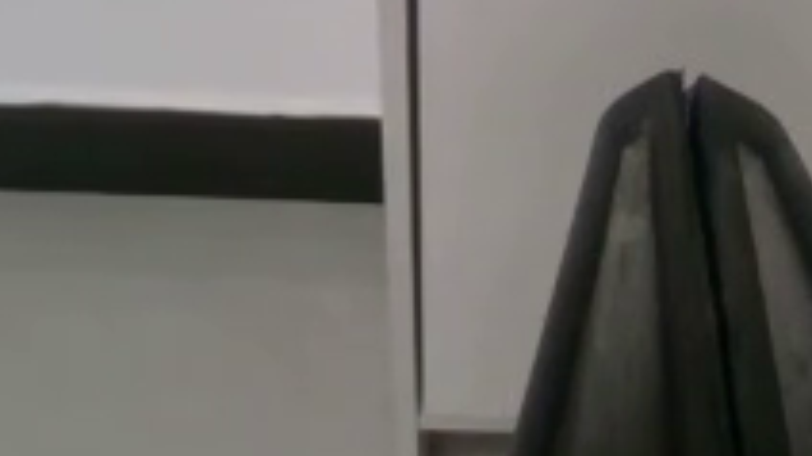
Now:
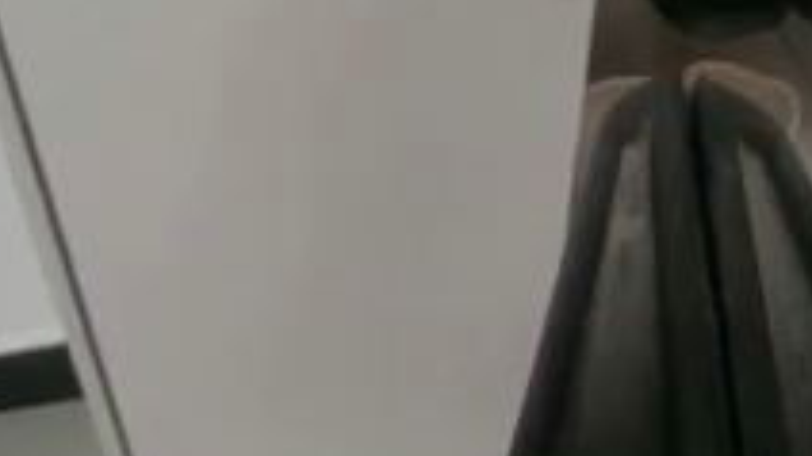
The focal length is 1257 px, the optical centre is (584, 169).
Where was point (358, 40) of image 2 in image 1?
out of view
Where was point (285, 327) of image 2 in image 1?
out of view
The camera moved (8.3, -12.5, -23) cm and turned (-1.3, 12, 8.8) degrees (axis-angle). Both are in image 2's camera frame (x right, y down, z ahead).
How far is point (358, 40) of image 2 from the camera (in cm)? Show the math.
Same point in image 1: out of view, so can't triangulate
Depth by eye ≈ 41.3 cm
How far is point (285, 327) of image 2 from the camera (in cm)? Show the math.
Same point in image 1: out of view, so can't triangulate
Depth by eye ≈ 50.7 cm
